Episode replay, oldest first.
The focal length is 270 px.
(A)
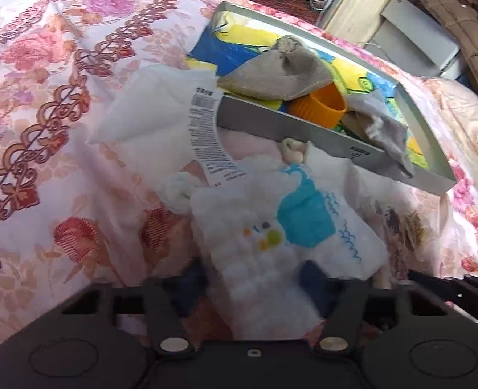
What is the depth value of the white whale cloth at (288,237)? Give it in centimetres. 16.5
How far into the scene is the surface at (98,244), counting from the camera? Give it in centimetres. 14.2
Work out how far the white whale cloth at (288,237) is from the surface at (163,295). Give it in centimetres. 9.9
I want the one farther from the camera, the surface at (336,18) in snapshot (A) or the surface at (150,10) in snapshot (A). surface at (336,18) in snapshot (A)
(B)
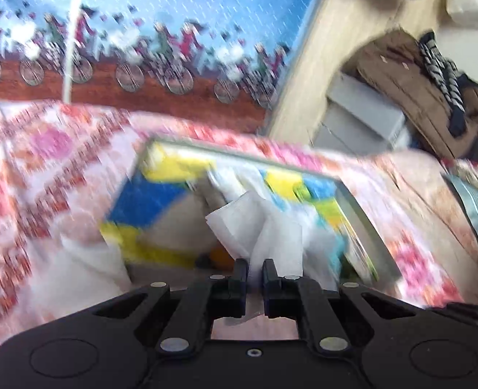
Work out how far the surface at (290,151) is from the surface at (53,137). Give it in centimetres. 47.6
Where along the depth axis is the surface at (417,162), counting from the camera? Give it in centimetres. 72.7
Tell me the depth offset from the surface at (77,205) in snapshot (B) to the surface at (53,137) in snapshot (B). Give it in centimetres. 8.6
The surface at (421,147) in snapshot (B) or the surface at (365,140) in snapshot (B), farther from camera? surface at (365,140) in snapshot (B)
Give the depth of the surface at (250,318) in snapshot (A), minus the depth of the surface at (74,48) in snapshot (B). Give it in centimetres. -55.6
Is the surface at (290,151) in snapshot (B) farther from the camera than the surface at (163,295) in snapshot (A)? yes
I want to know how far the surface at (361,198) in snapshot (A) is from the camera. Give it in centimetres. 23.3
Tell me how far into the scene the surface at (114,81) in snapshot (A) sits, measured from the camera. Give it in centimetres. 21.4
